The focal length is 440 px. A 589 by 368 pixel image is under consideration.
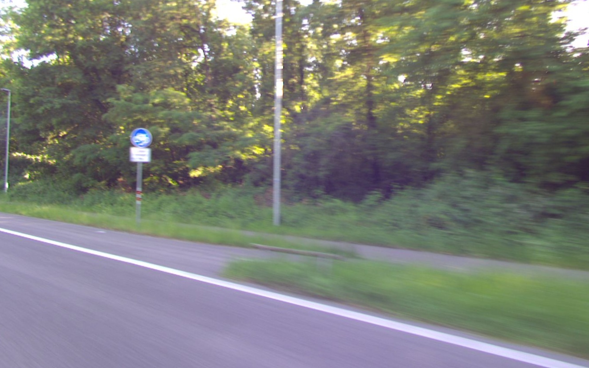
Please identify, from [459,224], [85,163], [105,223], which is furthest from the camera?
[85,163]

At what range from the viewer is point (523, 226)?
11.0 metres

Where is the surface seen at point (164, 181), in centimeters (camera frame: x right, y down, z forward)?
(-840, -12, 2871)

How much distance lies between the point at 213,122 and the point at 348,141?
11177mm

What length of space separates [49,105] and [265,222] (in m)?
17.7

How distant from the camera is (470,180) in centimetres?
1447

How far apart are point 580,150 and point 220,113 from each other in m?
18.8

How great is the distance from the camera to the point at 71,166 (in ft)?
96.7

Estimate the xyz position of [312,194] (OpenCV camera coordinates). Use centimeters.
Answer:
(80, 45, 1938)

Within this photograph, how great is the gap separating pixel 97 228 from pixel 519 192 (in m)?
13.1

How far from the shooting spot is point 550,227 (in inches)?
433

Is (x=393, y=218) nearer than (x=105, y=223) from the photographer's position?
Yes

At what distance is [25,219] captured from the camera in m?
18.5

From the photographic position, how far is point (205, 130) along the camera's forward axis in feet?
77.2

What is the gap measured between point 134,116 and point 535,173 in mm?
19143

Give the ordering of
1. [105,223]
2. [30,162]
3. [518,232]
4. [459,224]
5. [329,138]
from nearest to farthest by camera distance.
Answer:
[518,232]
[459,224]
[105,223]
[329,138]
[30,162]

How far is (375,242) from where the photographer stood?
497 inches

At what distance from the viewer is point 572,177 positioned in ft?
38.0

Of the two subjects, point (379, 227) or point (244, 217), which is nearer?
point (379, 227)

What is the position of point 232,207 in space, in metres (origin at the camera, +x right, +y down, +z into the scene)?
(-2.51, 0.91, 18.14)

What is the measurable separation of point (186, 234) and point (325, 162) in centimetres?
726

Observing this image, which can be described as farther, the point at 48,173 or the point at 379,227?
the point at 48,173

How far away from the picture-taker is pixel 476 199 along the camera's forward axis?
12487 millimetres
